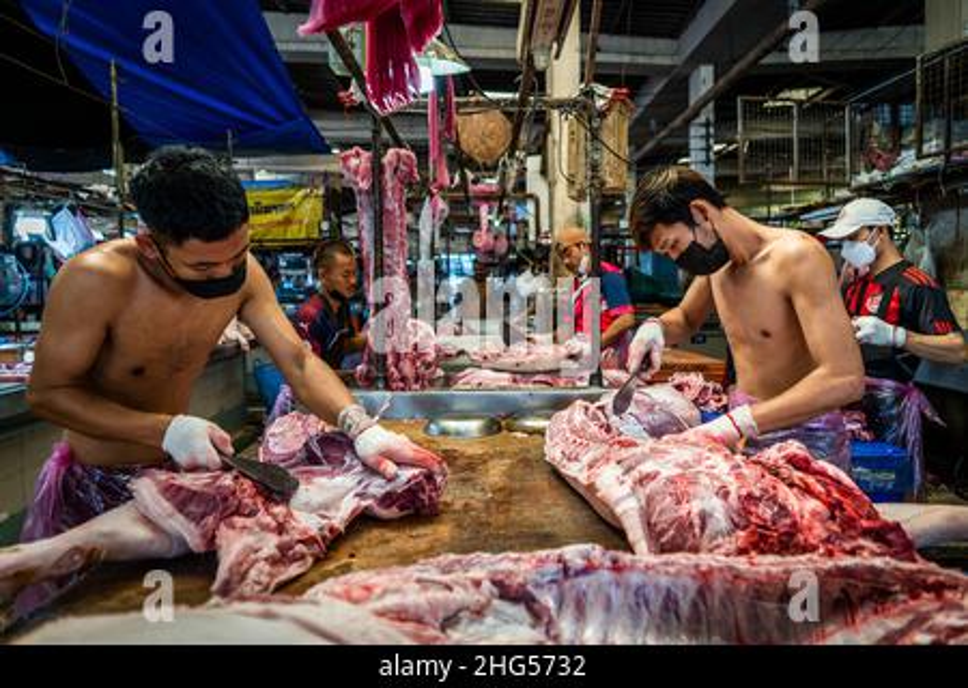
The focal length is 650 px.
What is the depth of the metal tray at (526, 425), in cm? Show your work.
Endpoints: (503, 424), (548, 424)
True span ≈ 23.5 cm
Span in pixels = 548 - 503 = 45 px
Distance from the camera = focal length × true span / span in pixels = 650 × 23.5 / 45 = 339.4 cm
